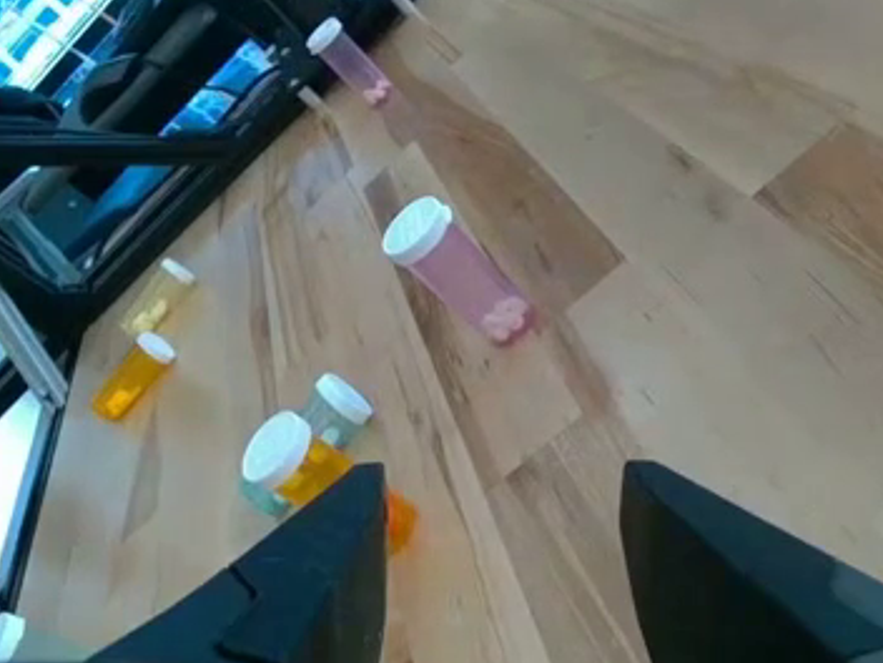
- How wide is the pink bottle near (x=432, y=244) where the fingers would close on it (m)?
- Around 0.023 m
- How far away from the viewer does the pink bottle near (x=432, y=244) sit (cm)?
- Around 28.4 cm
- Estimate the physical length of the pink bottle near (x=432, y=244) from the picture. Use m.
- Around 0.068 m
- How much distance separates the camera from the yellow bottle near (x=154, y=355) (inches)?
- Around 21.5 in
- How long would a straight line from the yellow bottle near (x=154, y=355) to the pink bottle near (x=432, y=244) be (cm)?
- Around 32.6 cm
